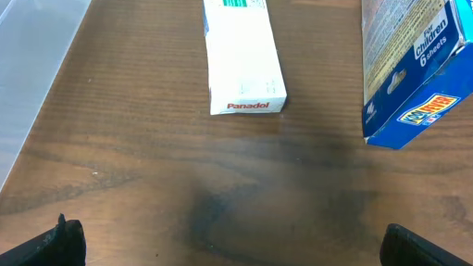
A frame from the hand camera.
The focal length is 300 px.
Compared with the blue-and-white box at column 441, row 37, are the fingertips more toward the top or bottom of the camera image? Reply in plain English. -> The fingertips are nearer the bottom of the camera image than the blue-and-white box at column 441, row 37.
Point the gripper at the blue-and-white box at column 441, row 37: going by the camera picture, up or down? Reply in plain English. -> Seen from the hand camera, aiming at the blue-and-white box calls for a shift up.
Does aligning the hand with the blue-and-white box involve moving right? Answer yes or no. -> Yes.
